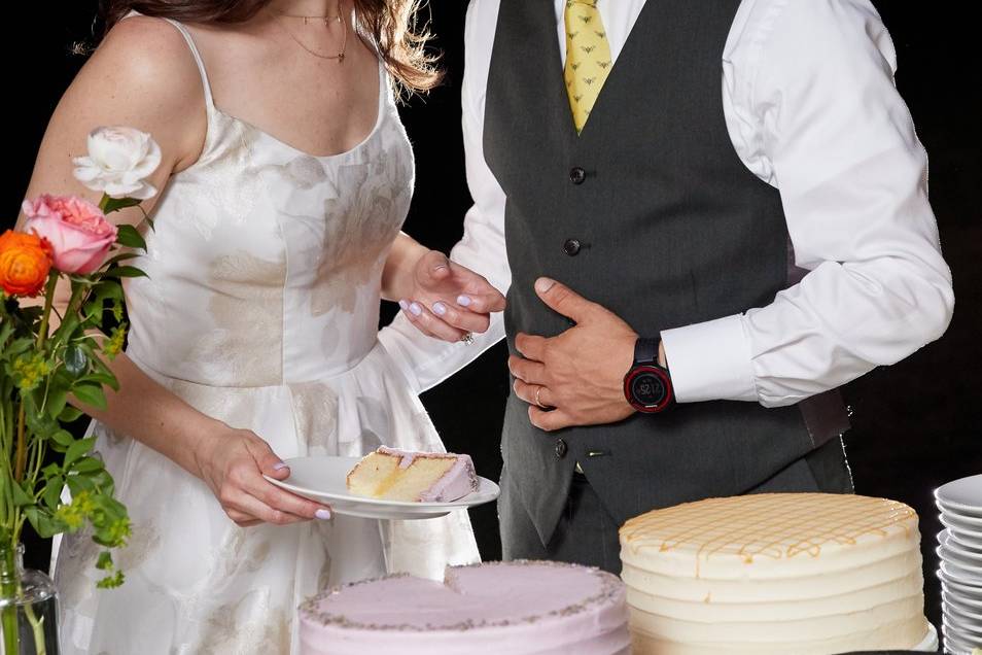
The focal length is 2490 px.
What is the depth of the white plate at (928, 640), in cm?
182.5
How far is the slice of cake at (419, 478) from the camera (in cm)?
204.0
